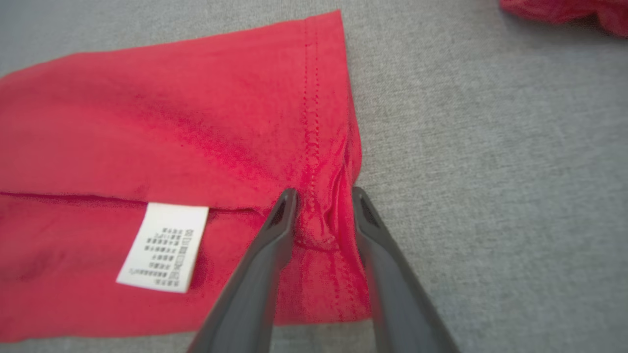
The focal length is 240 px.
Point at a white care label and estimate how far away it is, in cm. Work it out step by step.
Pixel: (165, 244)
Opposite edges: (151, 289), (173, 204)
Apparent span = √((173 - 151)² + (289 - 204)²) = 88 px
Physical span ≈ 3.4 cm
Distance = focal length · physical span / apparent span = 240 · 3.4 / 88 = 9.3 cm
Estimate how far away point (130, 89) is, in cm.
12.3
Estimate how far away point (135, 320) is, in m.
0.101
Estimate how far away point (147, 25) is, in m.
0.163
